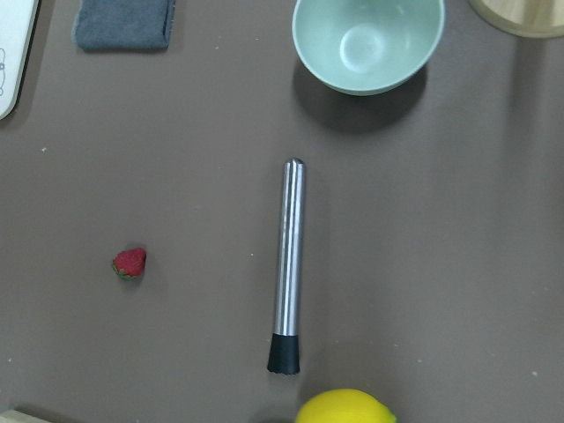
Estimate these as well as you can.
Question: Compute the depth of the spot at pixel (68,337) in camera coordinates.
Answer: 0.462 m

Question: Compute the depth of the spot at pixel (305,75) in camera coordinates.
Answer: 0.432 m

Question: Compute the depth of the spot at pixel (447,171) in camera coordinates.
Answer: 0.392 m

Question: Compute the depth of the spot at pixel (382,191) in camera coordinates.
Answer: 0.403 m

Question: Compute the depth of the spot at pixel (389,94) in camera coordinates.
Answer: 0.411 m

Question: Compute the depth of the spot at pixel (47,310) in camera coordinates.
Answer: 0.471 m

